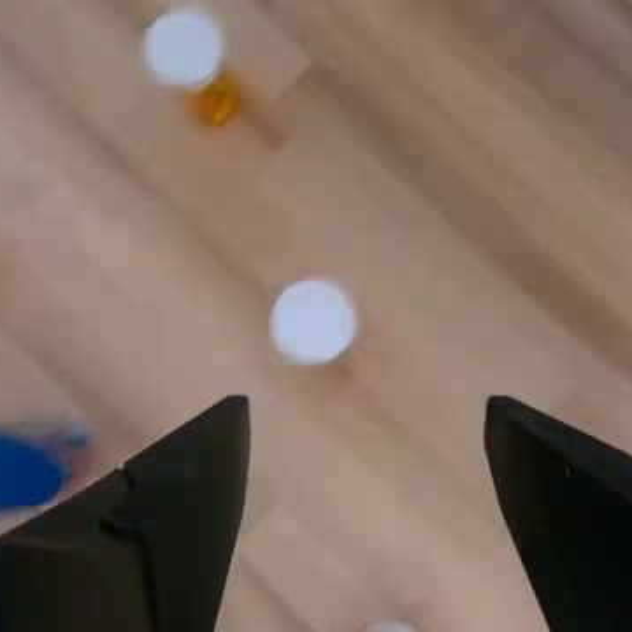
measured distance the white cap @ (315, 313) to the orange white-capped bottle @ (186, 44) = 16.7 cm
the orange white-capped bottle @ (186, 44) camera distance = 31.7 cm
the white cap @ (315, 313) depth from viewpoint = 30.2 cm
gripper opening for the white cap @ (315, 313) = 4.5 cm
